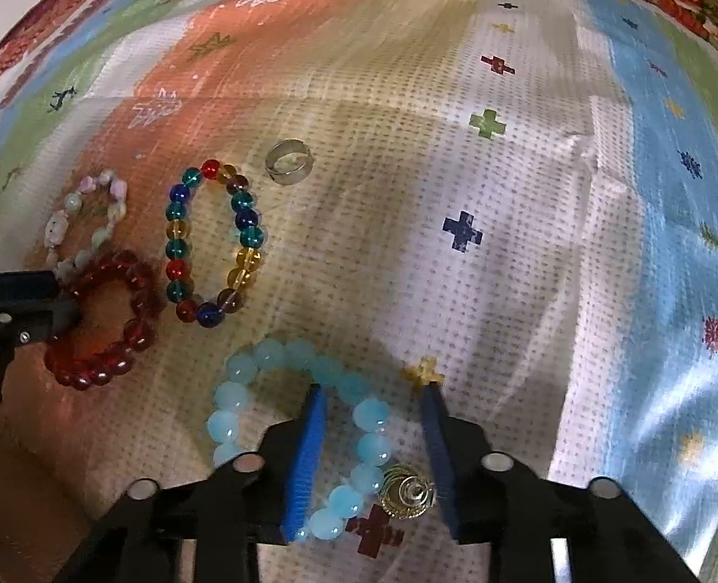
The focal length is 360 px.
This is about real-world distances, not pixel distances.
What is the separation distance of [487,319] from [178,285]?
117 mm

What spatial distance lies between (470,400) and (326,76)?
16.8 centimetres

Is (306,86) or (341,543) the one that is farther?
(306,86)

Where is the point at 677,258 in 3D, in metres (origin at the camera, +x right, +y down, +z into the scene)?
(0.153, -0.019, 0.124)

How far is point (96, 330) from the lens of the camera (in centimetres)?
13.0

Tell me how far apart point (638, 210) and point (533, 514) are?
0.15m

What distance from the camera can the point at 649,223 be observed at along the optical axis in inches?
5.05

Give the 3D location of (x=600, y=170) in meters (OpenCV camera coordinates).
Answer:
(0.112, -0.059, 0.136)

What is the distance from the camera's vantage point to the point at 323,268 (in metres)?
0.13

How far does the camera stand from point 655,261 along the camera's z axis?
123 millimetres

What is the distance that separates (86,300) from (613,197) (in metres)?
0.25

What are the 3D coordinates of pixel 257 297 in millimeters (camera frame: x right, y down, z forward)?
(-37, 2, 130)

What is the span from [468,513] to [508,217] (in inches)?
4.38

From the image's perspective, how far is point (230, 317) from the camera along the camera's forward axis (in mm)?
128

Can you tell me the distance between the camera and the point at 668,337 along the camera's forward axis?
0.375 feet

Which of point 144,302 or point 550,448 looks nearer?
point 550,448

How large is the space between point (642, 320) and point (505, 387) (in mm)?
72

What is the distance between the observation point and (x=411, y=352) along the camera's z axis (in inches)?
4.74

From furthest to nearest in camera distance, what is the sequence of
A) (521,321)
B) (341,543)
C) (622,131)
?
(622,131) > (521,321) > (341,543)

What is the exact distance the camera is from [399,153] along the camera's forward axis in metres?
0.14

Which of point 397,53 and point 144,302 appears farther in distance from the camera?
point 397,53

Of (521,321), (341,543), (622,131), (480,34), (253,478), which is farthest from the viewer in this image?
(480,34)

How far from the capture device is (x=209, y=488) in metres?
0.07
